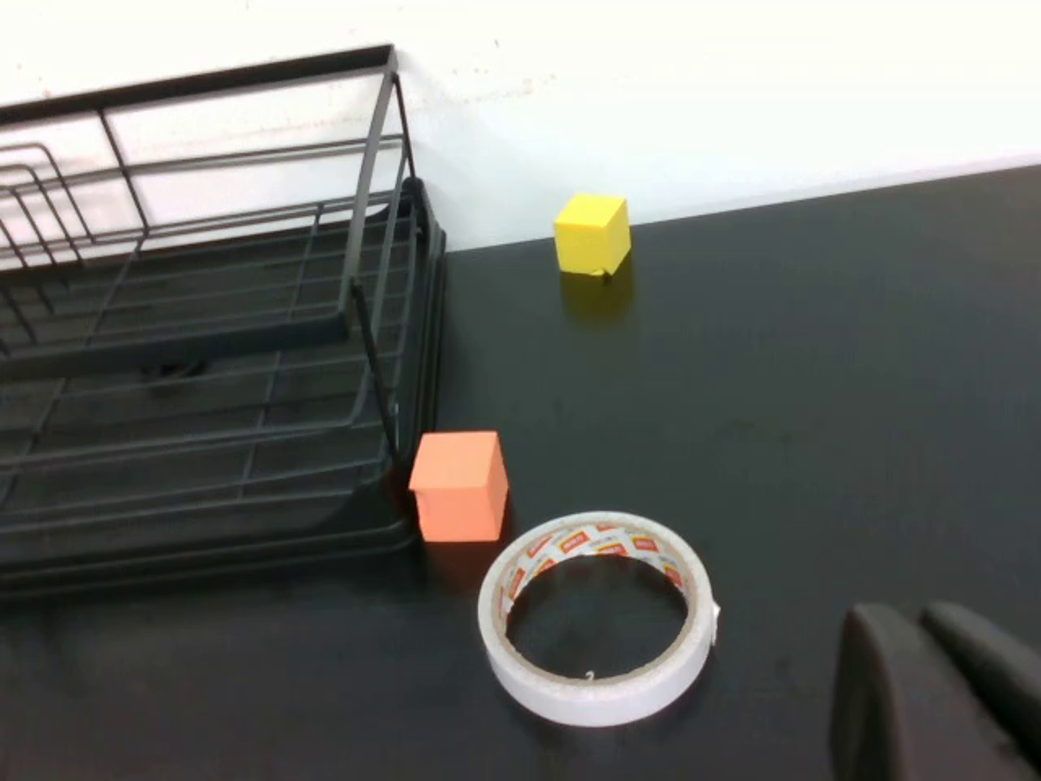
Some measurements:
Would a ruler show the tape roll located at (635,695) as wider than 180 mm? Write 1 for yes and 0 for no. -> 0
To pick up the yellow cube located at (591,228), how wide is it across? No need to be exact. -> 48 mm
